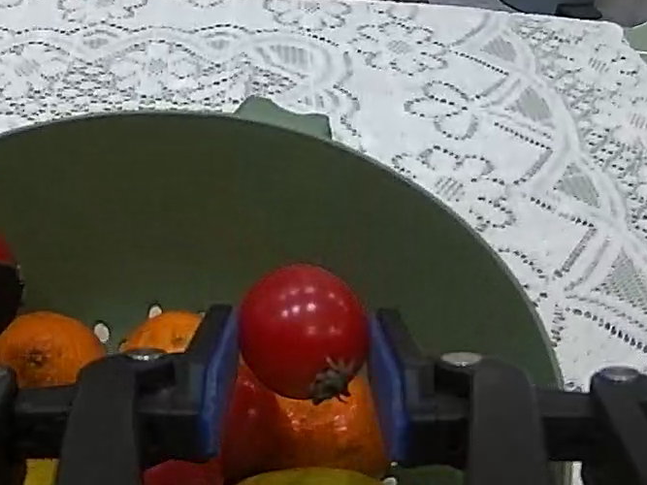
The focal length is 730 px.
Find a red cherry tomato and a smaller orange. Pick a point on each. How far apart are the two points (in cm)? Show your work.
Red cherry tomato: pixel (303, 320), depth ≈ 13.6 cm
Smaller orange: pixel (44, 346), depth ≈ 20.3 cm
Offset in the image plane ≈ 8.2 cm
Depth offset = 20.3 - 13.6 = 6.7 cm
Straight-line distance = √(offset in the image plane² + depth offset²) = √(8.2² + 6.7²) = 10.6 cm
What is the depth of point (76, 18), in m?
0.46
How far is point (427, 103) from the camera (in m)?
0.41
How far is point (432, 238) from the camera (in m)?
0.21
